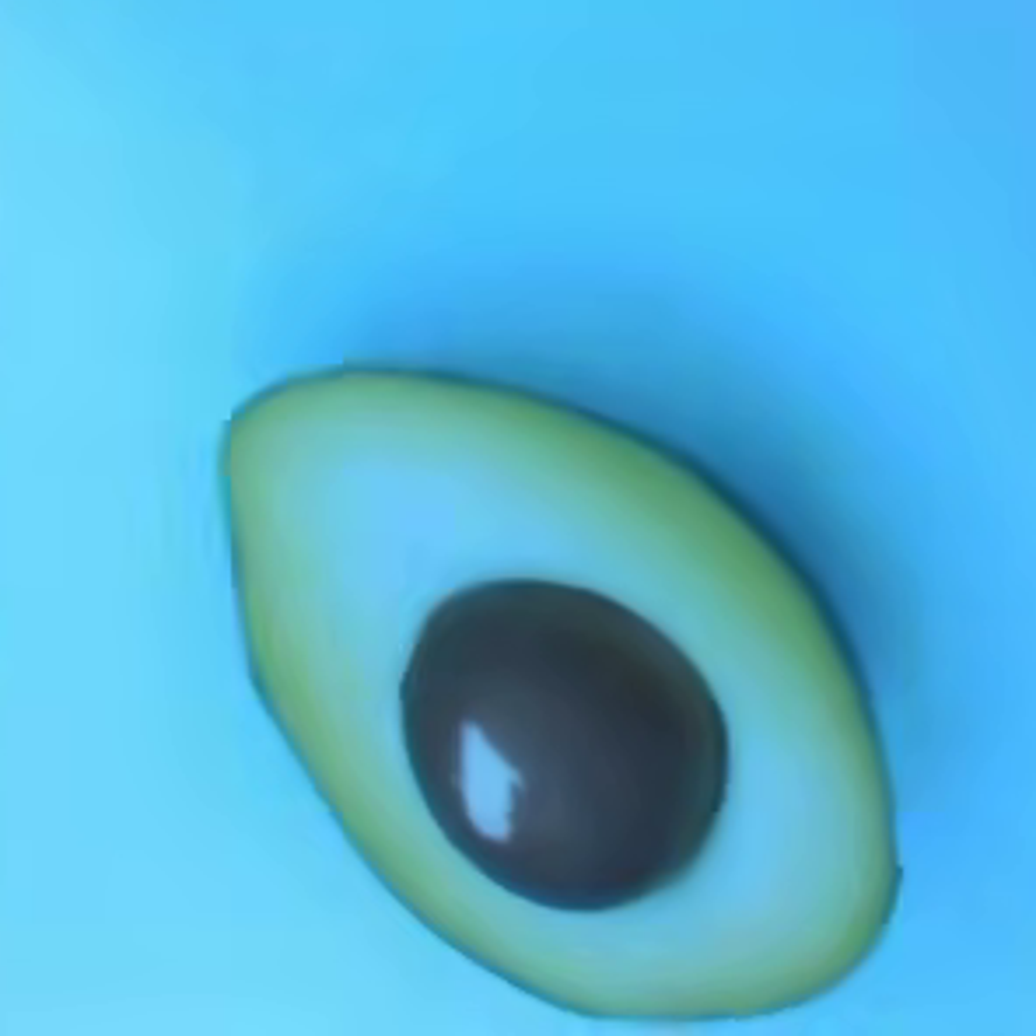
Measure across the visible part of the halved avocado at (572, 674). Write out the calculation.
True size ≈ 6.2 cm
Opposite edges: (344, 822), (771, 547)
Size in pixels = √((771 − 344)² + (822 − 547)²) = 508 px
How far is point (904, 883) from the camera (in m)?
0.279
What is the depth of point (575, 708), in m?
0.232
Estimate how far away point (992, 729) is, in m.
0.276
